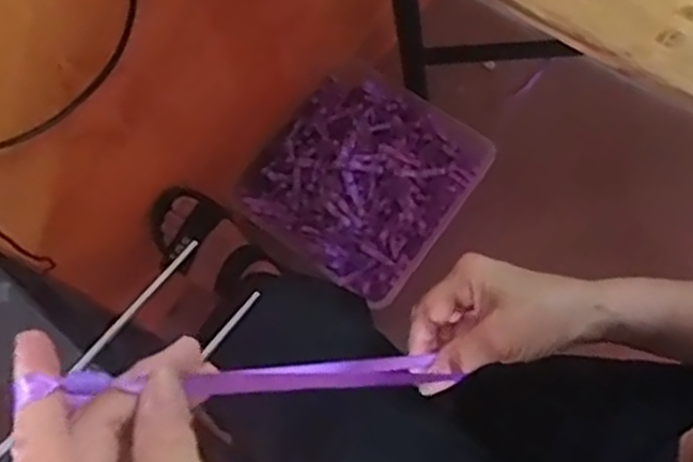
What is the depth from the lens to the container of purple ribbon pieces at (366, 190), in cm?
112.3
